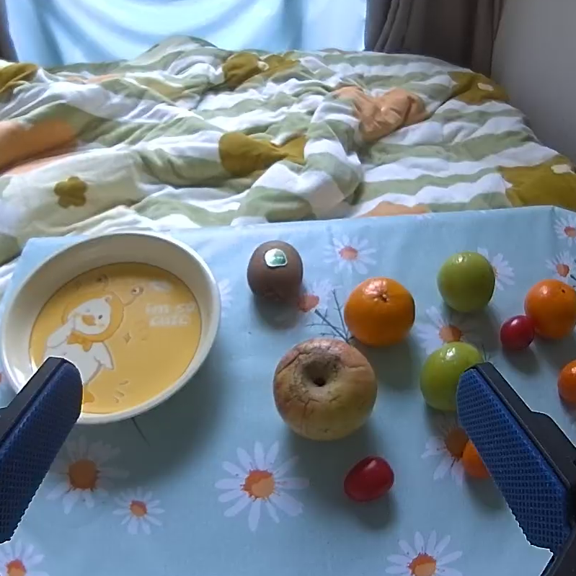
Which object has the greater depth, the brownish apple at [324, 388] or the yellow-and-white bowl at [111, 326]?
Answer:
yellow-and-white bowl
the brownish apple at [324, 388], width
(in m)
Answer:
0.071
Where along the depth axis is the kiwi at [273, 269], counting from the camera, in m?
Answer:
0.386
